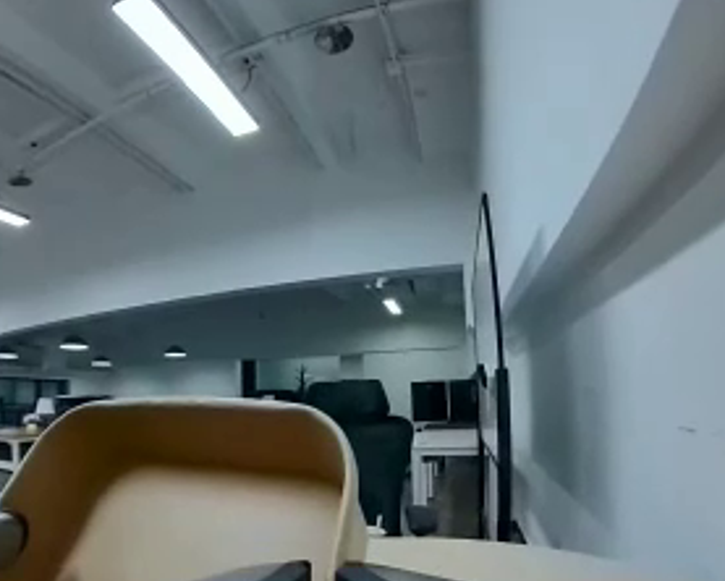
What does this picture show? It shows a low-angle view of an office with a tan curved object in front, a black office chair and monitors behind it, and lights on the ceiling.
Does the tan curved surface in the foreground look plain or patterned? It looks plain, with no printed pattern.
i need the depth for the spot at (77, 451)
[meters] 0.14 m
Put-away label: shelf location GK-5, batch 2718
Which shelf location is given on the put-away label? Shelf location GK-5
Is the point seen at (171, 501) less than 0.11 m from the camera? no
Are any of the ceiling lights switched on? Yes, some of the ceiling lights are on.
